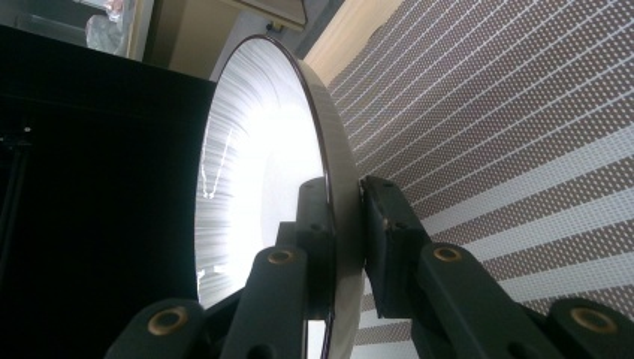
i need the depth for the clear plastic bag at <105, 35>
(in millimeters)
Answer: 1752 millimeters
